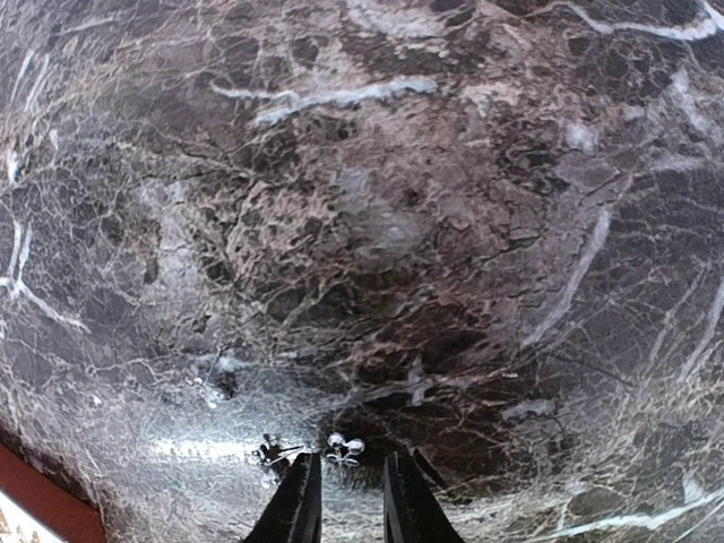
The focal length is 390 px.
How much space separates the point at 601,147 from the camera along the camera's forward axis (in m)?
0.082

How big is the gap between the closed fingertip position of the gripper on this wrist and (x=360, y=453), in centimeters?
0.7

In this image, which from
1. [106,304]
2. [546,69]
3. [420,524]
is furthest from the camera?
[106,304]

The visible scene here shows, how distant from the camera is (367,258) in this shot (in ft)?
0.308

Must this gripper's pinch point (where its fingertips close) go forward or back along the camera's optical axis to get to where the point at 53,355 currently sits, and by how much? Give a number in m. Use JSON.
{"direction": "forward", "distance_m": 0.021}

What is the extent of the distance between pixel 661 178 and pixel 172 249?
0.138 metres

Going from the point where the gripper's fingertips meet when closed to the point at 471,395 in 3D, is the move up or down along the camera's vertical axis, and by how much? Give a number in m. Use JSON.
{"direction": "up", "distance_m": 0.020}

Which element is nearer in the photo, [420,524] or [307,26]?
[420,524]

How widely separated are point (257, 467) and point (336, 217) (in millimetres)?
78

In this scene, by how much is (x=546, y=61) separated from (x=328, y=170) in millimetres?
65

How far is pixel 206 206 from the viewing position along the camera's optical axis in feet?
0.324

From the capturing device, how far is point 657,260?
0.082 meters

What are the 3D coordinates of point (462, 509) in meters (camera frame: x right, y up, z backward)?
(0.033, -0.071, -0.098)

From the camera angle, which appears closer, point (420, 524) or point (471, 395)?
point (420, 524)

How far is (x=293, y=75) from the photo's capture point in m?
0.092

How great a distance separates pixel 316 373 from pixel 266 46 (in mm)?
89

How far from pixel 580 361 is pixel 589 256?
0.091 ft

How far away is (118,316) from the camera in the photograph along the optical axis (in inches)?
4.23

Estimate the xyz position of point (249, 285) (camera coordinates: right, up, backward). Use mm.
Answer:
(-27, -4, -99)

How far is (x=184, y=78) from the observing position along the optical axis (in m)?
0.096

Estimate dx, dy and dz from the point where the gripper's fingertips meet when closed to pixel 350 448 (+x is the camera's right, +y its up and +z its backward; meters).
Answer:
(-0.001, 0.004, -0.006)

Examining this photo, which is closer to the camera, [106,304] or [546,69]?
[546,69]

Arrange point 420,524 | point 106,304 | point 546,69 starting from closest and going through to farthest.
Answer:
point 420,524, point 546,69, point 106,304

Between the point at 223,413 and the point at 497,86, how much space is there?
0.383ft

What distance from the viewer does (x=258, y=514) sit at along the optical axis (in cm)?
10.8

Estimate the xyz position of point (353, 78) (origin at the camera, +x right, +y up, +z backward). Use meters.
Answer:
(0.001, 0.049, -0.090)

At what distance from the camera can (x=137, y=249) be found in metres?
0.104
